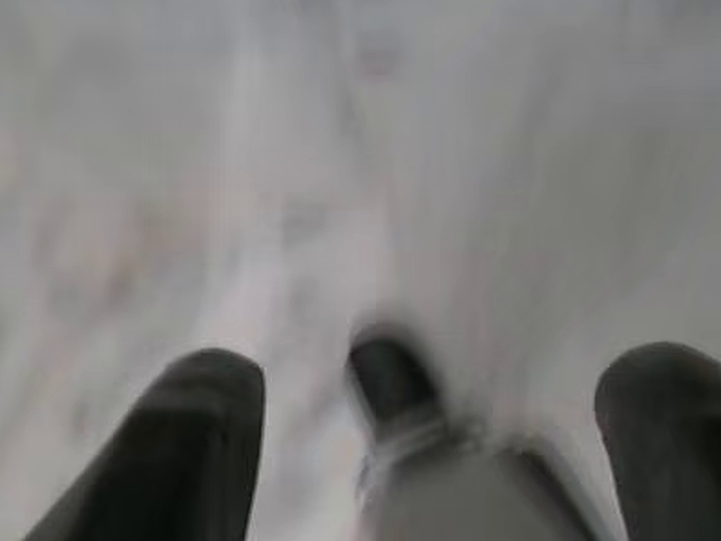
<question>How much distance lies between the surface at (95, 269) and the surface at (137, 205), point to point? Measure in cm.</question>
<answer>~6.3cm</answer>
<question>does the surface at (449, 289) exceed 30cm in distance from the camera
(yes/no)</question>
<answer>yes</answer>
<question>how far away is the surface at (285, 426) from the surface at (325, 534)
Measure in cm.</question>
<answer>~9.8cm</answer>
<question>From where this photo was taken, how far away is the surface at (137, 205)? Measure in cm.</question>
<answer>~62.2cm</answer>
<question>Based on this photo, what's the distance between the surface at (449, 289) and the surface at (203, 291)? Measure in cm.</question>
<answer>~20.6cm</answer>
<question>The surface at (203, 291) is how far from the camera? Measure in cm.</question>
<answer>~62.1cm</answer>
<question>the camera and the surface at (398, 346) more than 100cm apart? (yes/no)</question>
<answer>no</answer>
